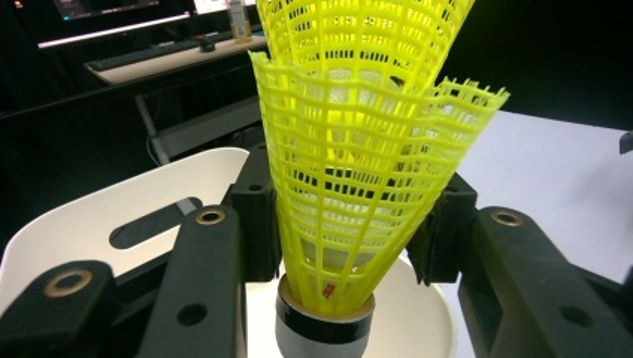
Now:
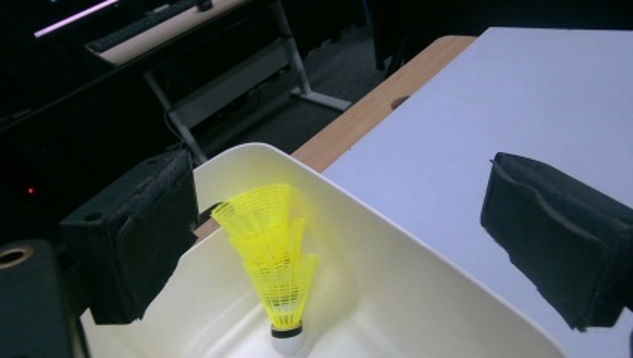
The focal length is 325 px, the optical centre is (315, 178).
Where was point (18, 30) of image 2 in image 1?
[22, 38]
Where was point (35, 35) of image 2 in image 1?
[38, 45]
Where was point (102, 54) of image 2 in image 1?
[100, 73]
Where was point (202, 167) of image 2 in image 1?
[183, 161]
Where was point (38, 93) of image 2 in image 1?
[23, 98]
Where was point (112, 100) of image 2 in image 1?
[98, 117]
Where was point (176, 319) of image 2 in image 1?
hidden
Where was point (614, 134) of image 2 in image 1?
[537, 196]
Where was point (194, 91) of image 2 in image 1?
[181, 123]
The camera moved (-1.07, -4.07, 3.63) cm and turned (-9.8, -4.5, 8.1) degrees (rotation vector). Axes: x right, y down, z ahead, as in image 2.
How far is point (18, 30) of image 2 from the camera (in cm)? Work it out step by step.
Same point in image 1: (22, 38)
Lens distortion: small
With the camera's turn undone = (22, 38) rotated by (9.8, 4.5, -8.1) degrees = (25, 23)
Parallax in x = 25 - 18 = 7 px, too small to triangulate
Estimated depth ≈ 121.7 cm
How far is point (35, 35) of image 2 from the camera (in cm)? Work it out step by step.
Same point in image 1: (38, 45)
Lens distortion: small
With the camera's turn undone = (38, 45) rotated by (9.8, 4.5, -8.1) degrees = (41, 27)
Parallax in y = 27 - 35 = -8 px, too small to triangulate
Estimated depth ≈ 122.2 cm
